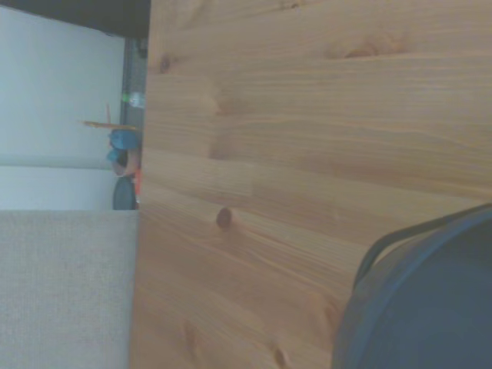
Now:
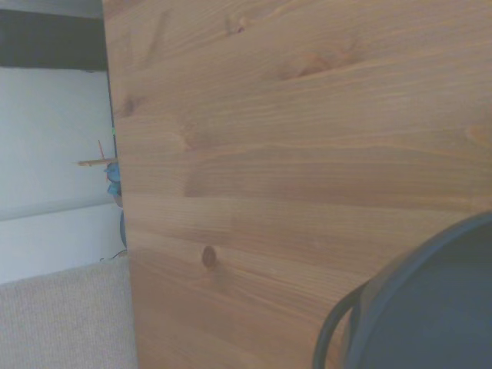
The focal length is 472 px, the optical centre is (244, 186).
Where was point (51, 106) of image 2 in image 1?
[66, 61]
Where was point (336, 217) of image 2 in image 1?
[358, 192]
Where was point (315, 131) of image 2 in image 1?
[352, 110]
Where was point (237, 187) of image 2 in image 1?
[265, 155]
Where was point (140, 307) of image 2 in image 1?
[143, 258]
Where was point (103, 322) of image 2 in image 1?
[104, 268]
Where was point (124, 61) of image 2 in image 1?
[168, 21]
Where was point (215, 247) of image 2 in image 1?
[232, 209]
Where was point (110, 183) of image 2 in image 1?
[111, 149]
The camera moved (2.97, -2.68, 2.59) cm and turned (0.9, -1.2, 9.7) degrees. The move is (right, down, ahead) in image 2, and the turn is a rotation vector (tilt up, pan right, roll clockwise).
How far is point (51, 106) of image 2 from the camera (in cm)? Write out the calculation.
Match in image 1: (66, 61)
Lens distortion: small
Corrected for the turn = (66, 61) rotated by (-0.9, 1.2, -9.7) degrees = (60, 100)
Shift in x = 60 - 51 = 9 px, too small to triangulate
Depth ≈ 194.3 cm
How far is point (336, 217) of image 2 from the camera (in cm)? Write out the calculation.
Match in image 1: (358, 192)
Lens distortion: small
Corrected for the turn = (358, 192) rotated by (-0.9, 1.2, -9.7) degrees = (368, 179)
Shift in y = 179 - 217 = -38 px
Pixels from centre = 179 - 186 = -7 px
Depth = (focal length * move down - pixels from centre * move ahead) / shift = (472 * (-2.68) - (-7) * 2.59) / (-38) = (-1264.96 - (-18.13)) / (-38) = -1246.83 / (-38) = 32.8 cm
